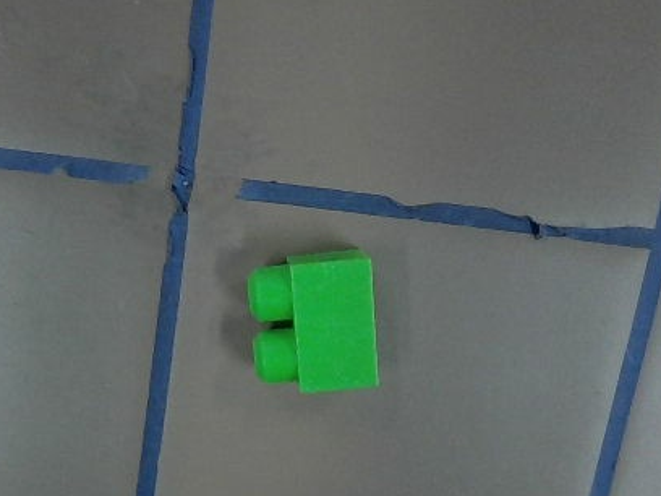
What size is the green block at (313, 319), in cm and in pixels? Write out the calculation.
Physical size ≈ 6.5 cm
Edges: (308, 255), (320, 391)
Size in the image = √((320 − 308)² + (391 − 255)²) = 137 px
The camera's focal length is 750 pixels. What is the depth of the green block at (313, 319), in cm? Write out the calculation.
Depth = focal length × physical size / size in the image = 750 × 6.5 / 137 = 35.6 cm
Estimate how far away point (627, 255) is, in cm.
37.5
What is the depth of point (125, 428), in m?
0.399
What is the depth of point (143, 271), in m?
0.381
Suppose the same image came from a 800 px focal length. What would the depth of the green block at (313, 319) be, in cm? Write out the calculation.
Depth = focal length × physical size / size in the image = 800 × 6.5 / 137 = 38.0 cm
